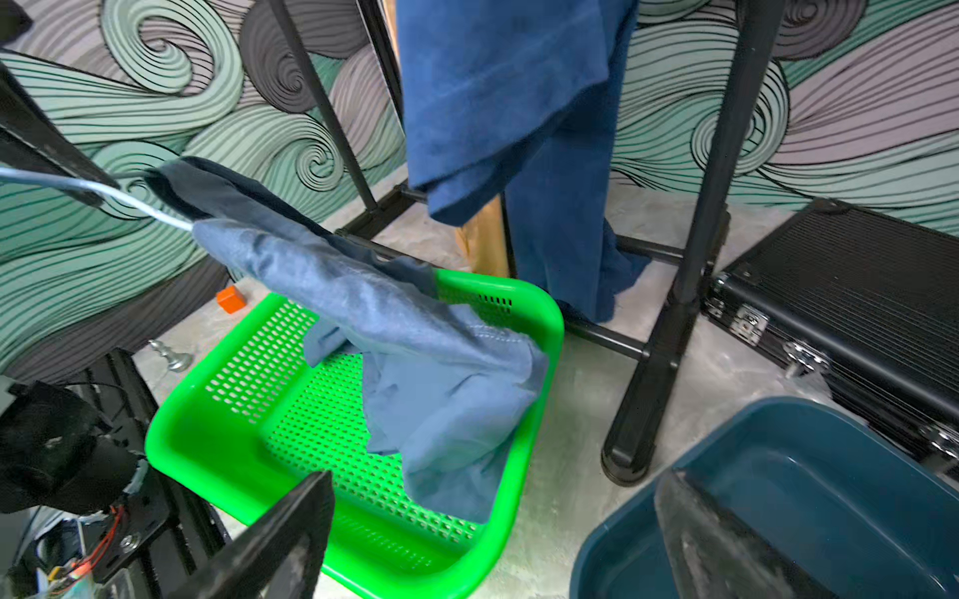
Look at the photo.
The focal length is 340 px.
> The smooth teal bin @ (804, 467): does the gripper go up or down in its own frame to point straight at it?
Shift down.
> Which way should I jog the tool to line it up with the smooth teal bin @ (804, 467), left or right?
Hmm, right.
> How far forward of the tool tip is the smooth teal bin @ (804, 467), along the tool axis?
About 0.134 m.
